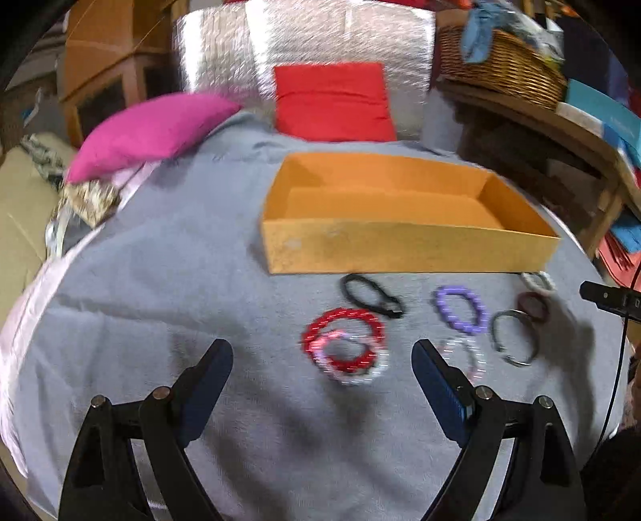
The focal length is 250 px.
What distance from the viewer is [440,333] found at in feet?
0.629

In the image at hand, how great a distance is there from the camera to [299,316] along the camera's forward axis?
0.211 m

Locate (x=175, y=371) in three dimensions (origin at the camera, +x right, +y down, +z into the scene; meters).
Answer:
(-0.120, 0.080, 0.167)

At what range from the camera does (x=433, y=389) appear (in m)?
0.082

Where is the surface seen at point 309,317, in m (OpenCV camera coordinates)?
(-0.009, 0.037, 0.211)

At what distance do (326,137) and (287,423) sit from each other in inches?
29.20

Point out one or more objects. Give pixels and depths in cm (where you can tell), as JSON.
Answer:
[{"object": "red cushion", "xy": [332, 101], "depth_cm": 67.0}, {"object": "wicker basket", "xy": [500, 68]}, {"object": "black band", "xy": [370, 297]}, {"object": "pink cushion", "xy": [148, 132], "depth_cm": 31.4}, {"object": "dark bangle", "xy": [514, 336]}, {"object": "silver foil panel", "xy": [305, 43]}]

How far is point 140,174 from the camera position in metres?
0.438

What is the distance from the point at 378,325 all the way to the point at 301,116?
0.732 metres

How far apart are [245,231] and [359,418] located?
0.822 ft

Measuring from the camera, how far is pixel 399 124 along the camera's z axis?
855mm

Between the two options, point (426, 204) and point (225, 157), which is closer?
point (426, 204)

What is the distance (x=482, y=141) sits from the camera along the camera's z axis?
820 millimetres

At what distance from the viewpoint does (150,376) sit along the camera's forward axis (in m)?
0.160

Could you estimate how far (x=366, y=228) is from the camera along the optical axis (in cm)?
20.4

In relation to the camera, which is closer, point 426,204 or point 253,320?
point 253,320

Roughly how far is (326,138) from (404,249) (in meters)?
0.602

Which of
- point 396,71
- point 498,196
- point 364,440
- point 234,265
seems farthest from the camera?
point 396,71
